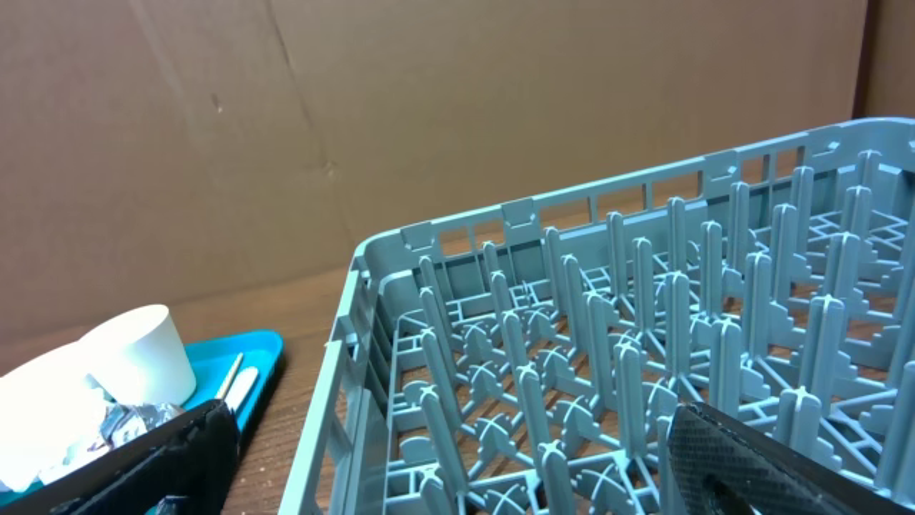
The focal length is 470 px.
Is the cup at (140, 371) positioned less than 800 millimeters from the arm's fingertips? Return a boolean.
true
